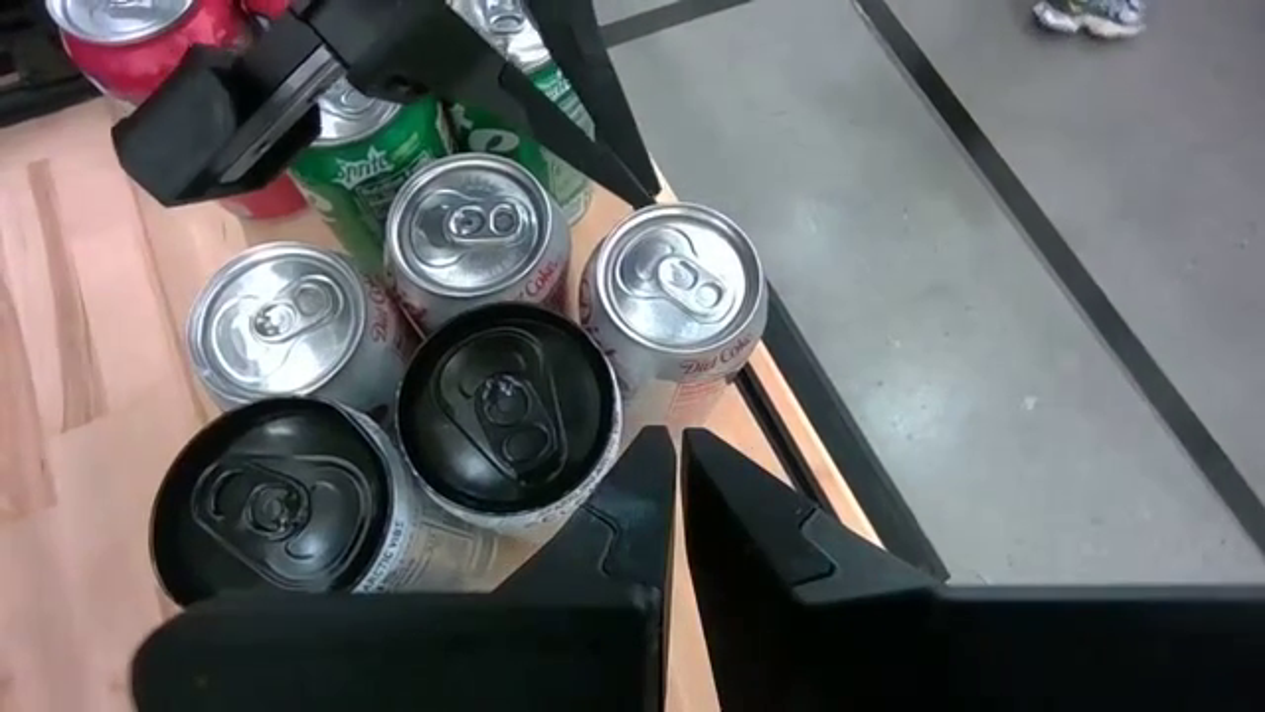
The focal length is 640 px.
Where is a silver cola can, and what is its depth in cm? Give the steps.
Location: (477, 224)
Endpoints: (386, 250), (568, 226)
Span in the image = sqrt((568 - 386)^2 + (250 - 226)^2) = 184 px
Actual span: about 6.1 cm
Distance = focal length * actual span / span in the image = 640 * 6.1 / 184 = 21.2 cm
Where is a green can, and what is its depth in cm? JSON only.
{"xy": [384, 137], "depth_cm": 22.6}
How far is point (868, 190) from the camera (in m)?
1.56
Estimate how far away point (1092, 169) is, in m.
1.59
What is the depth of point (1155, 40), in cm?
174.3
